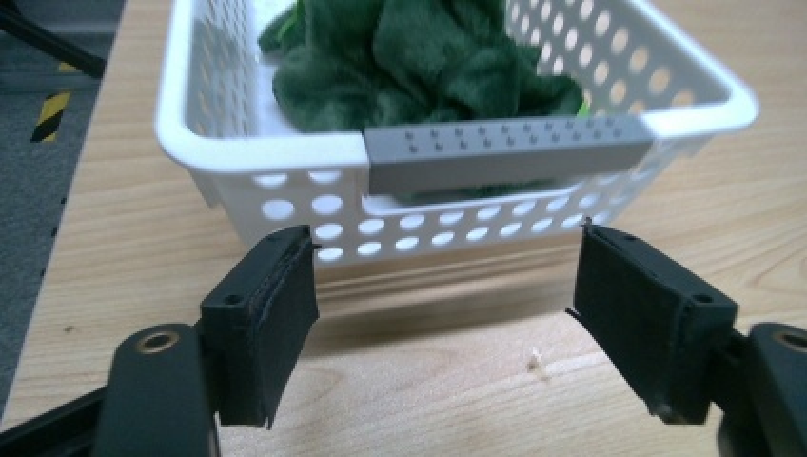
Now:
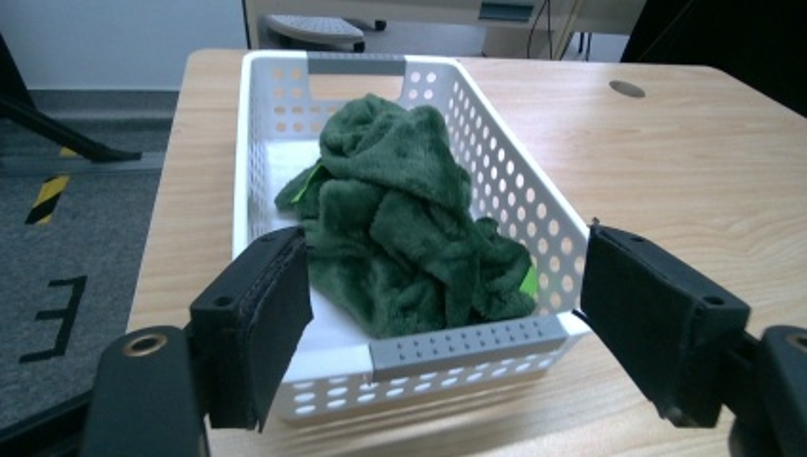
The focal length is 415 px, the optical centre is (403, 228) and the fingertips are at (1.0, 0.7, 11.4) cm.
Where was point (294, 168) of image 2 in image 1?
[284, 4]
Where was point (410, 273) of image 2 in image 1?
[426, 106]
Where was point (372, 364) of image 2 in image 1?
[368, 158]
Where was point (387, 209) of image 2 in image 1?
[395, 7]
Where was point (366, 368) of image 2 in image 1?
[360, 161]
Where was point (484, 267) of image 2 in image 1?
[523, 100]
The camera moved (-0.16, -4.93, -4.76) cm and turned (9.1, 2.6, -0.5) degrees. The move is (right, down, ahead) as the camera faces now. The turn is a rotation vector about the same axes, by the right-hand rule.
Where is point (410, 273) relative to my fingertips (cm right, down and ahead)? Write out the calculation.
In image 1: (426, 106)
Lens distortion: small
With the camera's turn undone = (426, 106) rotated by (-9.1, -2.6, 0.5) degrees = (407, 175)
Shift in y = 175 - 273 = -98 px
Pixels from centre = 175 - 228 = -53 px
Depth = (focal length * move down - pixels from centre * move ahead) / shift = (415 * (-4.93) - (-53) * (-4.76)) / (-98) = (-2045.95 - 252.28) / (-98) = -2298.23 / (-98) = 23.5 cm
Right of the camera = (x - centre x) * depth / focal length = (410 - 403) * 23.5 / 415 = 0.4 cm
Down from the camera = (y - centre y) * depth / focal length = (273 - 228) * 23.5 / 415 = 2.5 cm
From the fingertips = (right, down, depth) - fingertips = (0.4, 2.5, 23.5) - (1.0, 0.7, 11.4) = (-0.6, 1.8, 12.1) cm
Would the fingertips close on that exact spot? no
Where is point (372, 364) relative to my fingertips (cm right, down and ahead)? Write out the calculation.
In image 1: (368, 158)
Lens distortion: small
With the camera's turn undone = (368, 158) rotated by (-9.1, -2.6, 0.5) degrees = (350, 224)
Shift in y = 224 - 364 = -140 px
Pixels from centre = 224 - 228 = -4 px
Depth = (focal length * move down - pixels from centre * move ahead) / shift = (415 * (-4.93) - (-4) * (-4.76)) / (-140) = (-2045.95 - 19.04) / (-140) = -2064.99 / (-140) = 14.7 cm
Right of the camera = (x - centre x) * depth / focal length = (372 - 403) * 14.7 / 415 = -1.1 cm
Down from the camera = (y - centre y) * depth / focal length = (364 - 228) * 14.7 / 415 = 4.8 cm
From the fingertips = (right, down, depth) - fingertips = (-1.1, 4.8, 14.7) - (1.0, 0.7, 11.4) = (-2.1, 4.1, 3.3) cm
Would the fingertips close on that exact spot? no
